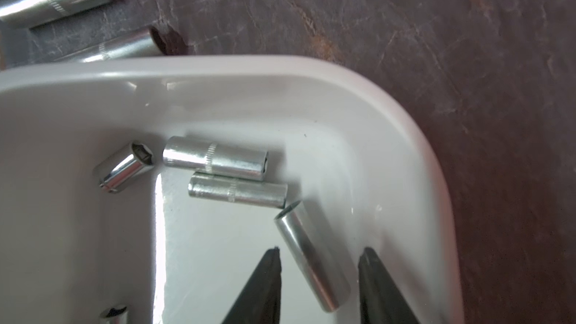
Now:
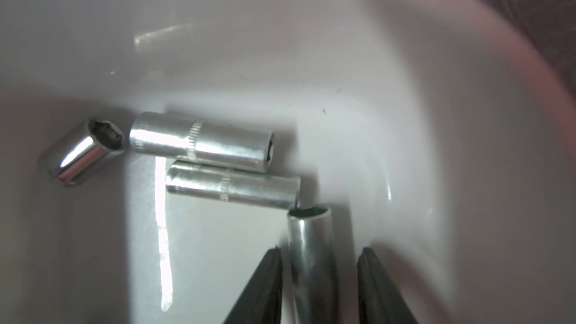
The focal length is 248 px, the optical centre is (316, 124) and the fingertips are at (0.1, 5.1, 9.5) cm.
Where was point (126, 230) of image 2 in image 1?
[153, 227]
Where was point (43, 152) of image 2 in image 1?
[96, 166]
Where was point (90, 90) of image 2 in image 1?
[131, 120]
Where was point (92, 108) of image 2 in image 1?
[131, 134]
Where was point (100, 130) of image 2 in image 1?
[135, 151]
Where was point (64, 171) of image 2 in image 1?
[110, 180]
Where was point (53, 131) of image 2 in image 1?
[102, 151]
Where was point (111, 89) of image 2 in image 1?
[146, 120]
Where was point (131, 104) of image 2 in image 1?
[159, 130]
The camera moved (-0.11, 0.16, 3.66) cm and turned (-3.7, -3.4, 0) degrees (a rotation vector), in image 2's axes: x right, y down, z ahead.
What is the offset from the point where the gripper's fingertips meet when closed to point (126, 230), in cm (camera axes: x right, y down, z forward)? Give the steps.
Same point in image 1: (153, 227)
Lens distortion: small
Corrected for the turn = (153, 227) rotated by (3.7, 3.4, 0) degrees = (177, 205)
Shift in x = 177 - 126 = 51 px
Pixels from centre = 177 - 316 = -139 px
Depth = (focal length * move right - pixels from centre * move ahead) / shift = (248 * (-0.11) - (-139) * 3.66) / 51 = (-27.28 - (-508.74)) / 51 = 481.46 / 51 = 9.4 cm
Right of the camera: about -7.3 cm
Down from the camera: about 3.8 cm
Offset = (right, down, depth) - fingertips = (-7.3, 3.8, 9.4) - (0.1, 5.1, 9.5) = (-7.4, -1.3, -0.1) cm
Between the fingers? no
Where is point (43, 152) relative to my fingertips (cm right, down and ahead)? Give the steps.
Same point in image 1: (96, 166)
Lens distortion: small
Corrected for the turn = (96, 166) rotated by (3.7, 3.4, 0) degrees = (123, 148)
Shift in x = 123 - 43 = 80 px
Pixels from centre = 123 - 316 = -193 px
Depth = (focal length * move right - pixels from centre * move ahead) / shift = (248 * (-0.11) - (-193) * 3.66) / 80 = (-27.28 - (-706.38)) / 80 = 679.1 / 80 = 8.5 cm
Right of the camera = (x - centre x) * depth / focal length = (43 - 316) * 8.5 / 248 = -9.4 cm
Down from the camera = (y - centre y) * depth / focal length = (152 - 124) * 8.5 / 248 = 1.0 cm
Offset = (right, down, depth) - fingertips = (-9.4, 1.0, 8.5) - (0.1, 5.1, 9.5) = (-9.5, -4.1, -1.0) cm
Between the fingers? no
